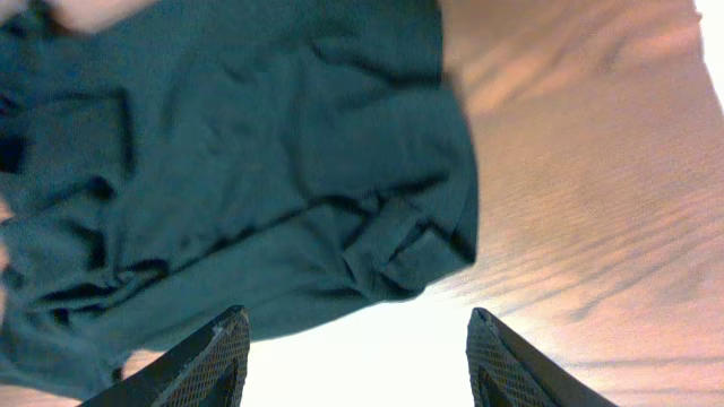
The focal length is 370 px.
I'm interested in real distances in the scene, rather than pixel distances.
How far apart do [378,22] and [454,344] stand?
0.273 metres

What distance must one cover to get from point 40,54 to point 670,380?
629mm

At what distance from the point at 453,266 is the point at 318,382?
16.6cm

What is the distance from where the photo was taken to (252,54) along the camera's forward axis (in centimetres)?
32.2

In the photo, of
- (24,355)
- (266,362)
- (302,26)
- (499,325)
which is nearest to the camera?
(499,325)

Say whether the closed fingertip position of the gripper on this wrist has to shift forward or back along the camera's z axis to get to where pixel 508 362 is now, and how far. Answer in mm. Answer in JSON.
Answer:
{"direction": "back", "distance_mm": 25}

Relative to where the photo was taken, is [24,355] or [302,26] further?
[24,355]

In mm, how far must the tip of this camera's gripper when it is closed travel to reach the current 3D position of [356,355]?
250

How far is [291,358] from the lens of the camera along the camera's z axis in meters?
0.337

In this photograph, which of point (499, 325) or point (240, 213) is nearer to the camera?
point (499, 325)

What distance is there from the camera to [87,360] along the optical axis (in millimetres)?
385

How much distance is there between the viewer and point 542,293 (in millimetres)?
288

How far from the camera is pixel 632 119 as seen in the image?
0.265m

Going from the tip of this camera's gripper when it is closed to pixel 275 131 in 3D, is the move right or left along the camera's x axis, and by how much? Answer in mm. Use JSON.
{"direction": "left", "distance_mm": 73}

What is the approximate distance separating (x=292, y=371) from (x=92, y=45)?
36.9 cm

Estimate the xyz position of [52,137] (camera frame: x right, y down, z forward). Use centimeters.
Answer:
(-31.1, -6.6, 36.9)

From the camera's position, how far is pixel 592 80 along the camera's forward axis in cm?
26.9

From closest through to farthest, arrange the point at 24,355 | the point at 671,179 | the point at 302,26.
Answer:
1. the point at 671,179
2. the point at 302,26
3. the point at 24,355

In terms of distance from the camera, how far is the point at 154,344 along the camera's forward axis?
36.4cm

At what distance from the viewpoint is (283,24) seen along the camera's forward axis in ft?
1.031

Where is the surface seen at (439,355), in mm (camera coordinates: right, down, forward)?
(68, 130, 308)

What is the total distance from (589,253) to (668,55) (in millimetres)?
151

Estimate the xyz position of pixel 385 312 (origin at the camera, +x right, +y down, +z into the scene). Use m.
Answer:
(0.023, 0.095, 0.316)

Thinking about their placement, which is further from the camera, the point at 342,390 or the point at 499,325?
the point at 342,390

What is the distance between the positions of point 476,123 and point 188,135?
25.8 cm

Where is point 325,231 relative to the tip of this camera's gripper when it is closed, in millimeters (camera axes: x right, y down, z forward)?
(-28, -10, 214)

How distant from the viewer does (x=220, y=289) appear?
13.56 inches
